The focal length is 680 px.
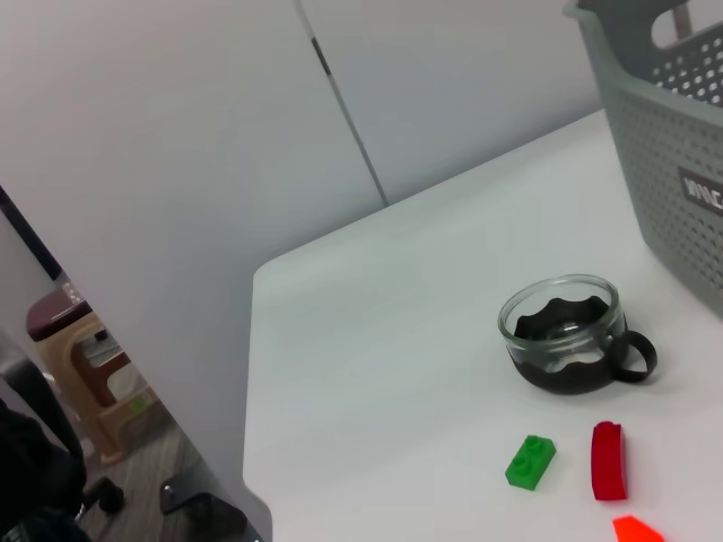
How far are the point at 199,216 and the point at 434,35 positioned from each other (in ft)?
1.134

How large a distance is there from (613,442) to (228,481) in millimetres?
766

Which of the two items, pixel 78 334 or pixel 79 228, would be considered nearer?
pixel 79 228

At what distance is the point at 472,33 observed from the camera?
2.543 feet

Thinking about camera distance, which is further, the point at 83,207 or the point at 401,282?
the point at 83,207

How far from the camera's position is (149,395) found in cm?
212.1

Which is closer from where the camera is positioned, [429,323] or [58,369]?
[429,323]

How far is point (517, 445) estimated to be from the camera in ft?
1.371

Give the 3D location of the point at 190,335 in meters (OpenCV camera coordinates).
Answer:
(-0.234, 0.081, 0.901)

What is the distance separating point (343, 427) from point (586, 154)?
40.8 cm

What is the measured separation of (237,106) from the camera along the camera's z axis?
775 mm

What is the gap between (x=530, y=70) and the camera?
0.804m

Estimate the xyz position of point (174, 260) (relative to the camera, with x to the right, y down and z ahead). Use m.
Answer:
(-0.240, -0.017, 0.849)

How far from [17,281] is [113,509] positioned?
117.7 cm

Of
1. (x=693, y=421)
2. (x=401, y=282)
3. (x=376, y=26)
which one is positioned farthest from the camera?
(x=376, y=26)

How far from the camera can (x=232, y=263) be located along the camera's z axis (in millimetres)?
861

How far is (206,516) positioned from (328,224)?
1112 mm

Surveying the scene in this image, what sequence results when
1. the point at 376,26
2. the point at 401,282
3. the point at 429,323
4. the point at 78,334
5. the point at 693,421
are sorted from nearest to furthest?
the point at 693,421 → the point at 429,323 → the point at 401,282 → the point at 376,26 → the point at 78,334

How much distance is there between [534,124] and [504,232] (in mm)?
240

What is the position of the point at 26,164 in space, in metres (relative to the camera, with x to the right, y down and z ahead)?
(-0.383, -0.123, 0.774)

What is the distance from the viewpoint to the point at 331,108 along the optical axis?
791mm

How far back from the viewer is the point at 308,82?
30.47 inches

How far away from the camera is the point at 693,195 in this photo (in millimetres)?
389
